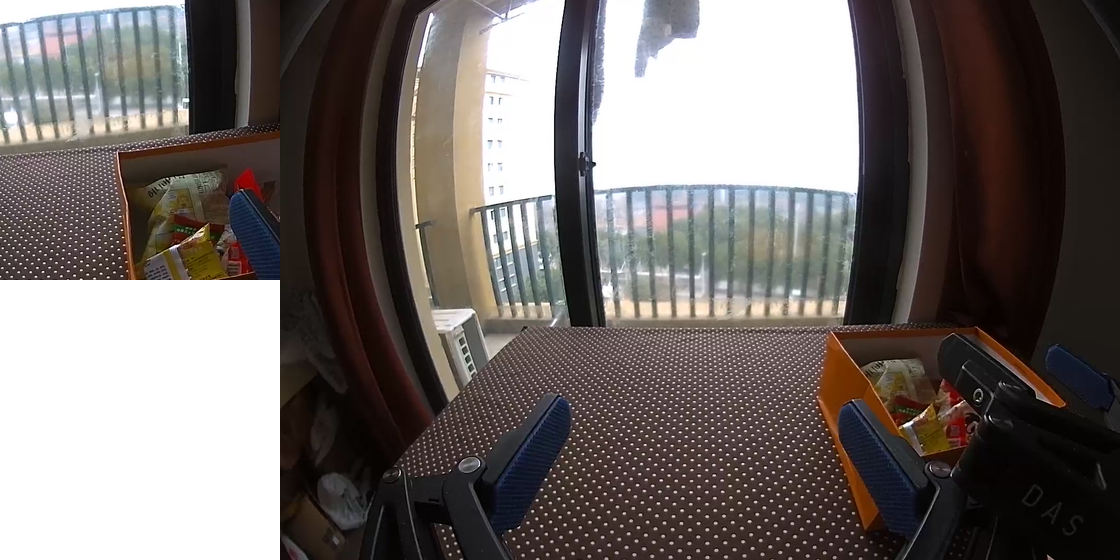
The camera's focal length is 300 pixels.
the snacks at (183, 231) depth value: 312 mm.
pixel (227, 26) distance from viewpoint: 698 mm.
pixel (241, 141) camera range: 415 mm.
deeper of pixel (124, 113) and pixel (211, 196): Pixel (124, 113).
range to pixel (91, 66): 829 mm.
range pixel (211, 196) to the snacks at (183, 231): 60 mm.
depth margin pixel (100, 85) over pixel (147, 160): 449 mm.
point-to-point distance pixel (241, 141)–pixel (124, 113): 529 mm.
